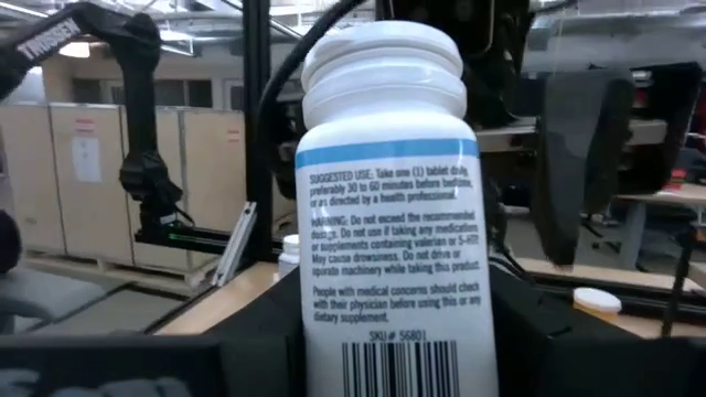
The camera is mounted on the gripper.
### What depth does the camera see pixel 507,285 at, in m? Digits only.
0.077

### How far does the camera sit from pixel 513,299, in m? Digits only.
0.071

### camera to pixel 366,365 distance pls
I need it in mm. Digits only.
61

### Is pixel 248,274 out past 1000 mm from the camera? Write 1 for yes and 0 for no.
0

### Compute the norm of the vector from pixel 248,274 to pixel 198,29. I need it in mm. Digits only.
3867

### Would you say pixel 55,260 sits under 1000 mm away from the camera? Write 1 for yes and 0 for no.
0

